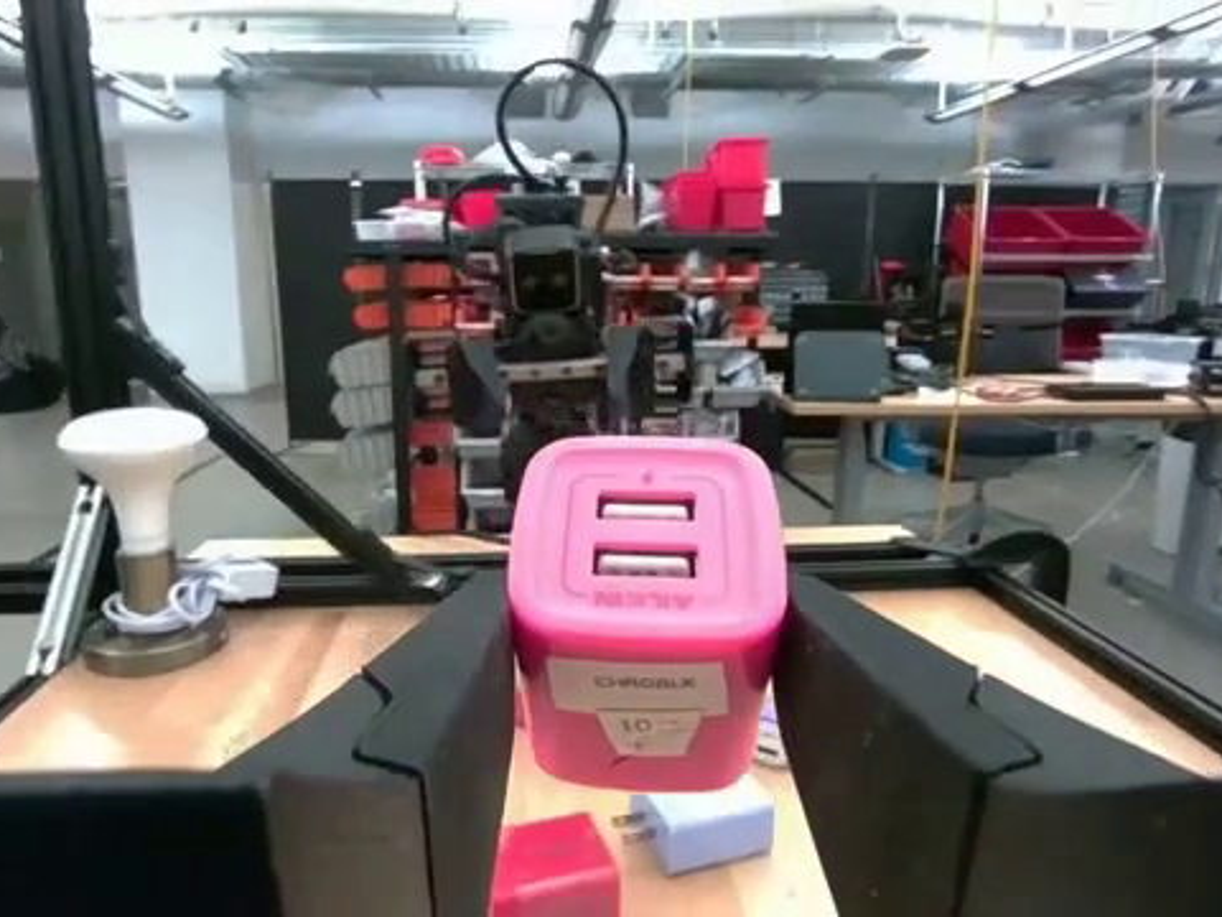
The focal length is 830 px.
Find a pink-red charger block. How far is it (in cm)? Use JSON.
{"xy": [647, 612], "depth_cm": 9.6}
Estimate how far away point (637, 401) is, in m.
0.503
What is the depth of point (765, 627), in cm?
9.5
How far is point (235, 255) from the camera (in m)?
4.970
